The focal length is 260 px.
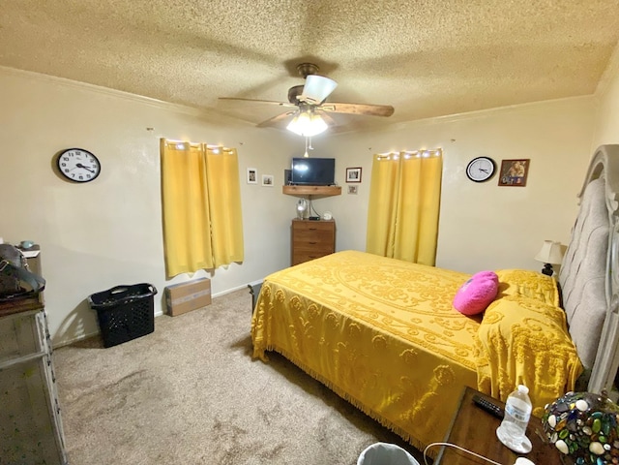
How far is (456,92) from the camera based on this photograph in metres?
2.30

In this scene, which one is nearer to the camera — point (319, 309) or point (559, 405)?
point (559, 405)

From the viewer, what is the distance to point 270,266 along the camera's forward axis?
416 cm

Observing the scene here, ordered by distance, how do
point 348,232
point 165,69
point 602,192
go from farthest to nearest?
point 348,232 → point 165,69 → point 602,192

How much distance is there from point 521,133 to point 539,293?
1.80 metres

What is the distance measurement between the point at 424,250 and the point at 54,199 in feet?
12.7

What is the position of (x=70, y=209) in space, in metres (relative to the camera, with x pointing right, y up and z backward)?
(-2.17, 0.21, -2.33)

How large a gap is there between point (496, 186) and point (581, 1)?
191 centimetres

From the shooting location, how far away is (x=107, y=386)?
192 centimetres

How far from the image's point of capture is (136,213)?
9.00ft

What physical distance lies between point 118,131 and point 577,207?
4.44m

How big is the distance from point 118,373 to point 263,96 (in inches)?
106

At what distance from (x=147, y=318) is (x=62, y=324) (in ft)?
2.29

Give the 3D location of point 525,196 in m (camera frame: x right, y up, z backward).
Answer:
(2.22, 0.37, -2.65)

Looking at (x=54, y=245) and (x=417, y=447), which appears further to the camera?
(x=54, y=245)

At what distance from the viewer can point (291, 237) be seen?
4.20 metres

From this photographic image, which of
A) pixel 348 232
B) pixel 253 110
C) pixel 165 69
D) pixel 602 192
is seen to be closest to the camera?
pixel 602 192

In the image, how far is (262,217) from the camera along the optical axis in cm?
390

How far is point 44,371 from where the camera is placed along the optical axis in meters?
1.15

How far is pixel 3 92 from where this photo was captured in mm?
1965

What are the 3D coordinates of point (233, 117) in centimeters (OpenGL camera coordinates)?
(-98, 148, -332)

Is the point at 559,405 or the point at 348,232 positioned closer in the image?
the point at 559,405

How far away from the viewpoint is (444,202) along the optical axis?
10.3ft
